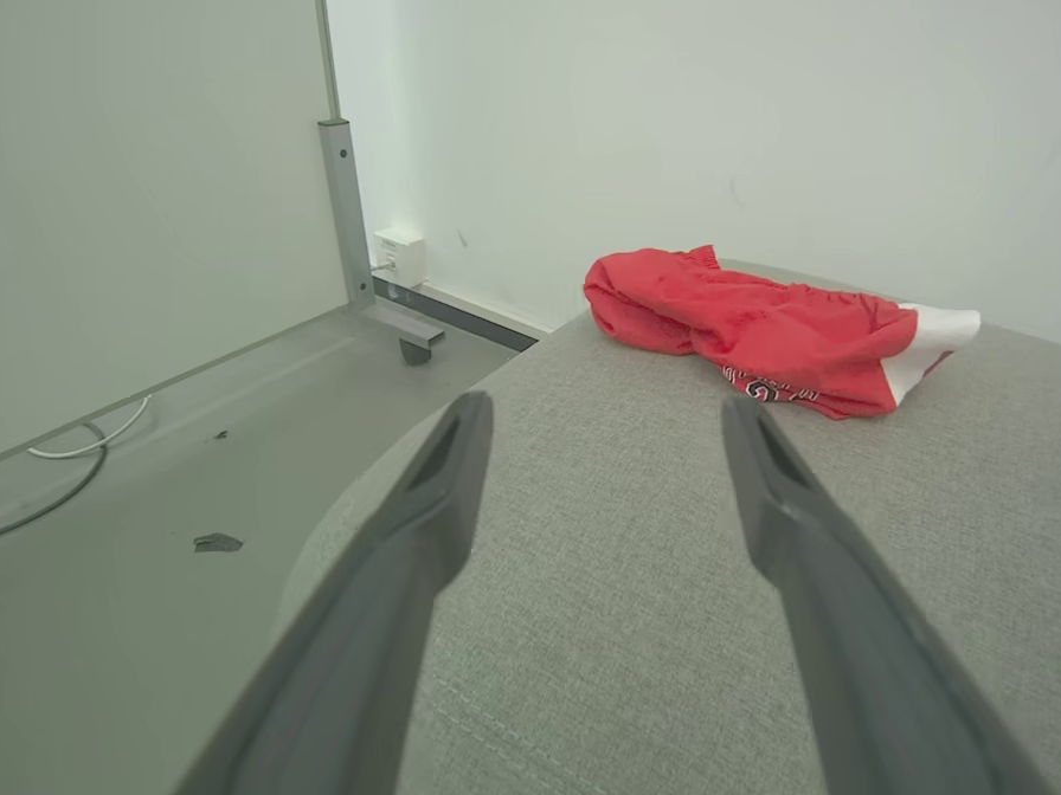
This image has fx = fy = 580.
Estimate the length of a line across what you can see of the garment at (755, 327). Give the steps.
Physical size ≈ 23.1 cm
Endpoints: (584, 285), (929, 371)
Size in pixels = √((929 - 584)² + (371 - 285)²) = 356 px
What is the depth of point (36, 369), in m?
0.658
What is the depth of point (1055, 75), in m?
0.532
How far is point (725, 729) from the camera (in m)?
0.202
